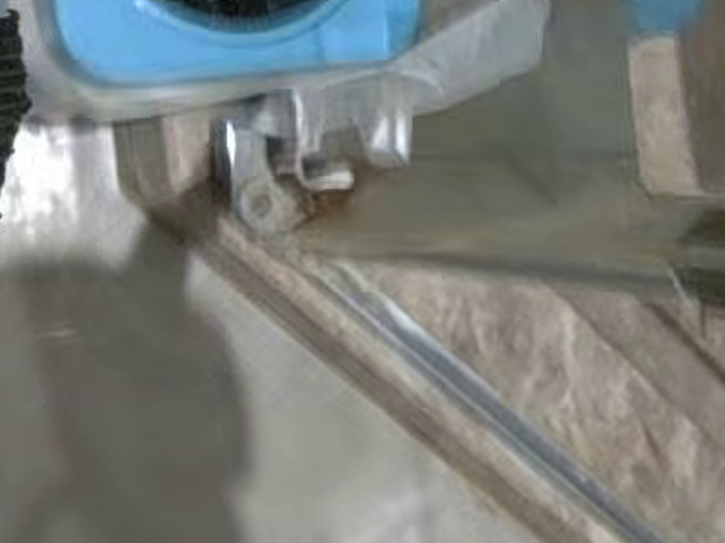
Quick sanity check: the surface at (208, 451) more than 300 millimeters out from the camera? yes
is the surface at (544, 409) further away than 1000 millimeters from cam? no
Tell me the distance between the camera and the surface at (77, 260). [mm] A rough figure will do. ~464 millimeters
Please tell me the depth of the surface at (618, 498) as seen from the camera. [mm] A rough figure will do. ~552 millimeters
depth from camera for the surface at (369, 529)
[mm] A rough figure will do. ~539 millimeters
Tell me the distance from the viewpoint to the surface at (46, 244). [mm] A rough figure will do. ~458 millimeters
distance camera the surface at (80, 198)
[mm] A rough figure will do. ~463 millimeters
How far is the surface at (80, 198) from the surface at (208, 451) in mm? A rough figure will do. ~119 millimeters
